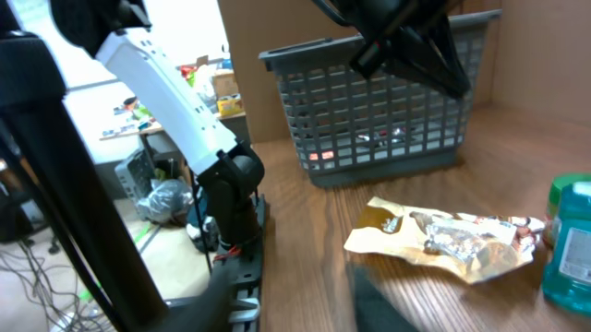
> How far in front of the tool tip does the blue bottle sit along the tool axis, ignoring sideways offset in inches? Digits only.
6.0
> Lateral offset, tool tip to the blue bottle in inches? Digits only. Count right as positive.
10.7
